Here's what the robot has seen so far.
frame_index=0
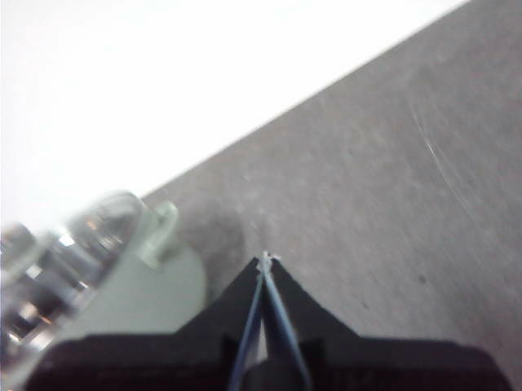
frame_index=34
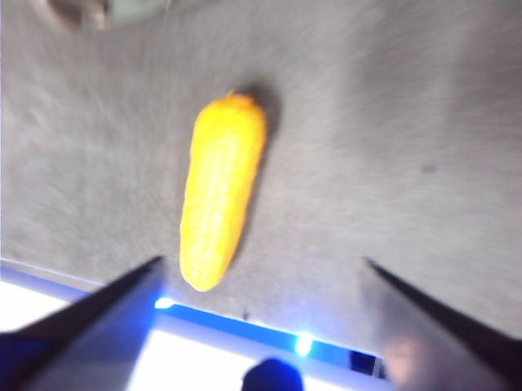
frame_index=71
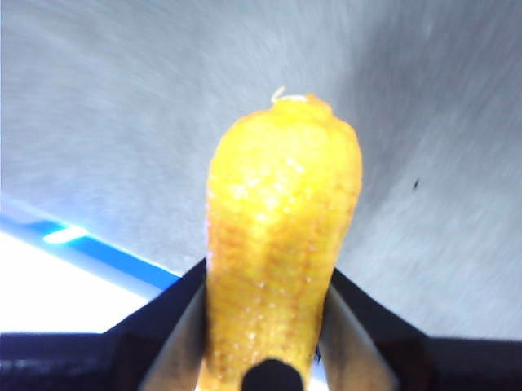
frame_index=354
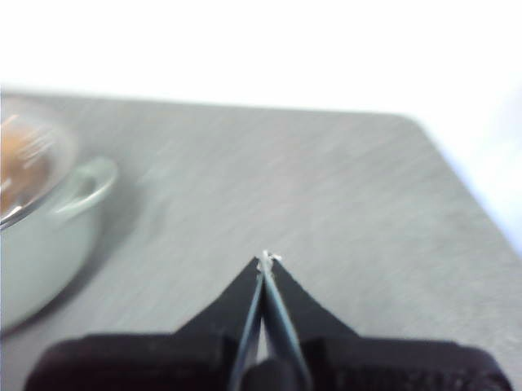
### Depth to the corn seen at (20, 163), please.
The depth is 14.3in.

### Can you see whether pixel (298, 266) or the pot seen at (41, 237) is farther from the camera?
I think pixel (298, 266).

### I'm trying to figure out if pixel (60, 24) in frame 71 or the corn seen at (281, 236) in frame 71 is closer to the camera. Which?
Pretty sure it's the corn seen at (281, 236) in frame 71.

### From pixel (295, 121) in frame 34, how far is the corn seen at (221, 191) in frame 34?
It comes to 2.7in.

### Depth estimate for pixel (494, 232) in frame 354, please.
Roughly 21.9in.

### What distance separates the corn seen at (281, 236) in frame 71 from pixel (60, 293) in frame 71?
It's about 10.1in.

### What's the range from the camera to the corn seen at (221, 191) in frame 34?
9.0in from the camera.

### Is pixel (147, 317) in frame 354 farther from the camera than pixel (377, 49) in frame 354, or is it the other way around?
Pixel (377, 49) in frame 354 is more distant.

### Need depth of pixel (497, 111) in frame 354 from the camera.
Looks like 28.0in.

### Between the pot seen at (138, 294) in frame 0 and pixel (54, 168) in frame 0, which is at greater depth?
Pixel (54, 168) in frame 0, I'd say.

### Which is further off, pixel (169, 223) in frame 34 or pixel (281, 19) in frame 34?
Pixel (169, 223) in frame 34, I'd say.

